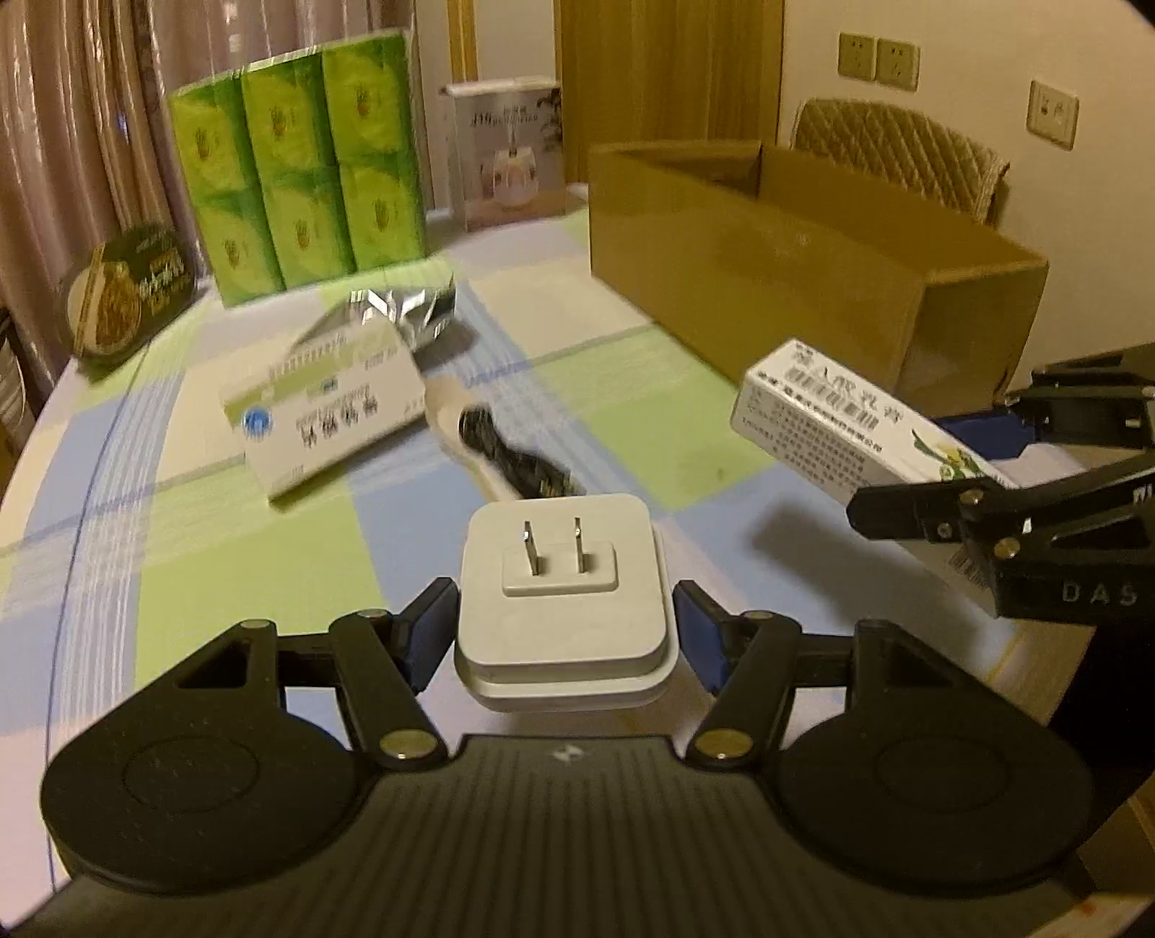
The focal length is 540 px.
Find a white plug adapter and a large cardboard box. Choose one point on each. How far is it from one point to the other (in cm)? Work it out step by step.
White plug adapter: pixel (567, 613), depth ≈ 12.4 cm
Large cardboard box: pixel (748, 245), depth ≈ 28.5 cm
Offset in the image plane ≈ 19.3 cm
Depth offset = 28.5 − 12.4 = 16.1 cm
Straight-line distance = √(offset in the image plane² + depth offset²) = √(19.3² + 16.1²) = 25.1 cm
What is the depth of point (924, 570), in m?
0.230
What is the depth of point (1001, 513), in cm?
10.0
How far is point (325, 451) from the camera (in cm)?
28.9
